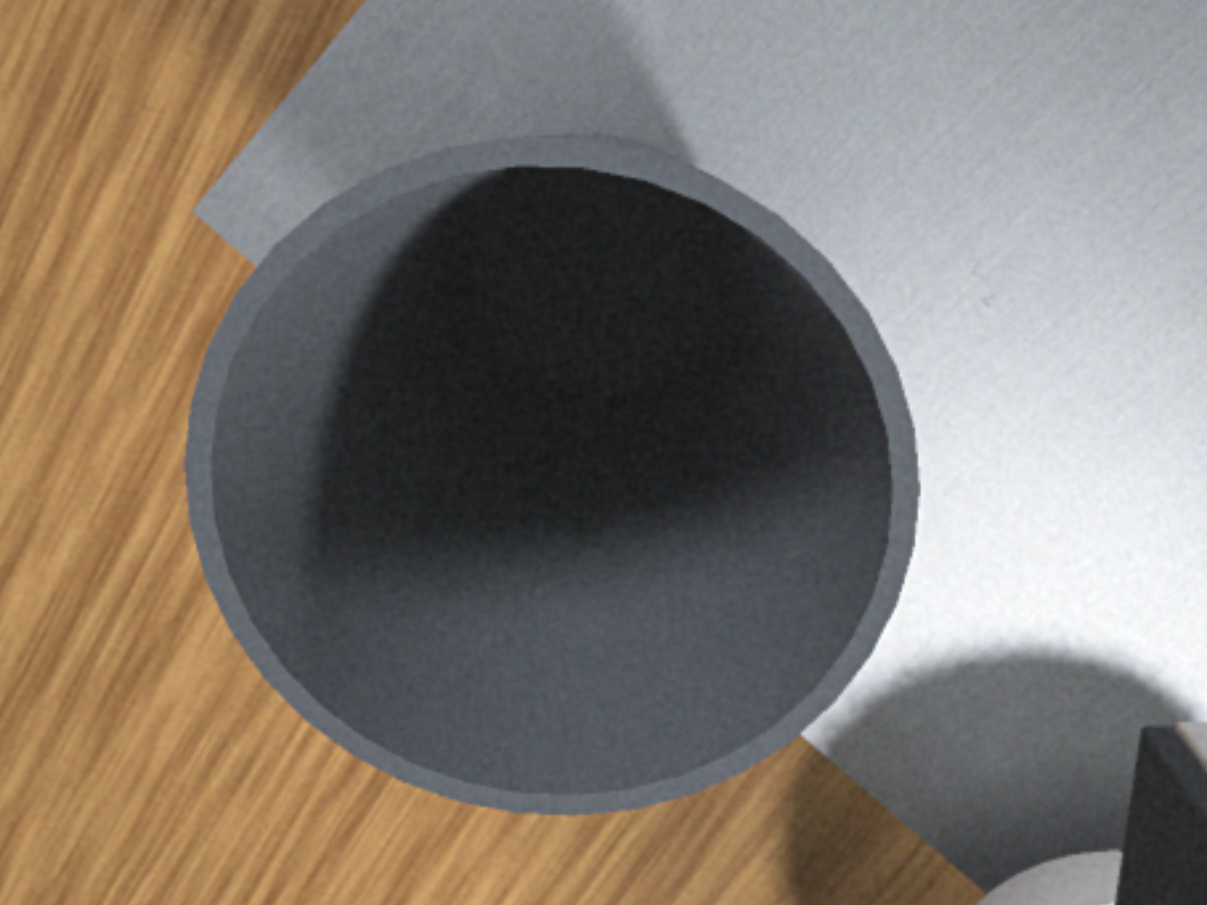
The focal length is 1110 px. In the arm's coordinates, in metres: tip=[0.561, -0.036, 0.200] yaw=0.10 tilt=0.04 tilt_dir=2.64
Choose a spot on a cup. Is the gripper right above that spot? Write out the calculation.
Cup: pixel (553, 476)
Where the gripper would land: (593, 292)
Gap right in the image ~ -0.007 m
Gap up in the image ~ -0.025 m
Image right, in the arm's axes = (cos(yaw), sin(yaw)) = (cos(0.10), sin(0.10)) = (0.995, 0.100)
Image up, in the arm's axes = (-sin(yaw), cos(yaw)) = (-0.100, 0.995)
Move = gap right * image right + gap up * image up = -0.007 * (0.995, 0.100) + (-0.025) * (-0.100, 0.995) = (-0.004, -0.026) m
Target = tip + move = (0.561, -0.036) + (-0.004, -0.026) = (0.557, -0.062) m
Length of the move = sqrt((-0.004)**2 + (-0.026)**2) = 0.026 m
Lined up (within 0.02 m)? 0.026 >= 0.02, so no
